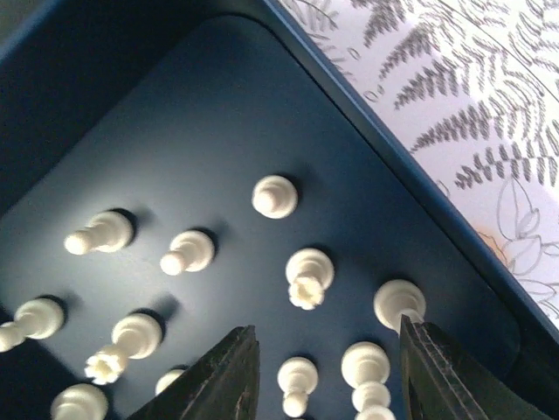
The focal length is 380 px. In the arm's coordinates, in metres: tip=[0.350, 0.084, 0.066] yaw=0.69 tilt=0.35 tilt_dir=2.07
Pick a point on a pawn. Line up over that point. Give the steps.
Pawn: pixel (36, 324)
Going straight down, the gripper lands at: (330, 285)
Gap right in the picture ~ -0.112 m
Gap up in the picture ~ -0.011 m
Picture right, in the arm's axes = (cos(yaw), sin(yaw)) = (cos(0.69), sin(0.69)) = (0.771, 0.637)
Picture up, in the arm's axes = (-sin(yaw), cos(yaw)) = (-0.637, 0.771)
Move = gap right * picture right + gap up * picture up = -0.112 * (0.771, 0.637) + (-0.011) * (-0.637, 0.771) = (-0.079, -0.080) m
New position = tip + move = (0.350, 0.084) + (-0.079, -0.080) = (0.271, 0.004) m
Length of the move = sqrt((-0.079)**2 + (-0.080)**2) = 0.112 m
Lined up to begin with (within 0.02 m)? 0.112 >= 0.02, so no
